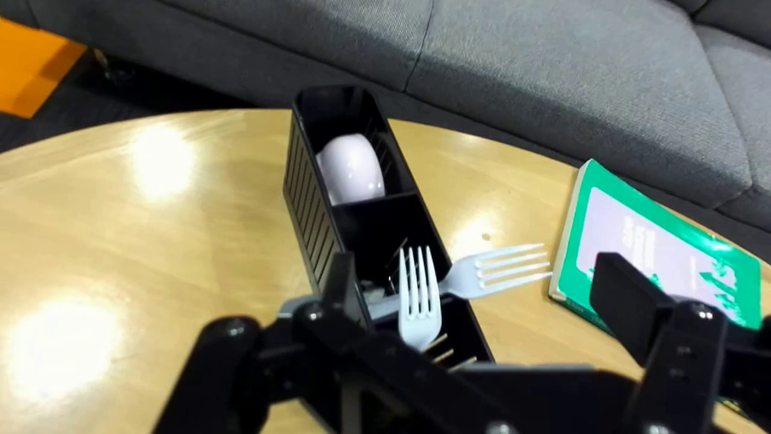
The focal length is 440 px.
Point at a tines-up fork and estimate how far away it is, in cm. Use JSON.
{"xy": [418, 322], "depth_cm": 23.8}
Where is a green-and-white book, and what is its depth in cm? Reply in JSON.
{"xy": [668, 239], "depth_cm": 51.9}
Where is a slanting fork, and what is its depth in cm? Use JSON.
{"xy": [473, 277], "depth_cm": 24.9}
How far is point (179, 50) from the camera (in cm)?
90.5
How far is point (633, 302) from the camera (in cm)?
13.2
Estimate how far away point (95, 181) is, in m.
0.344
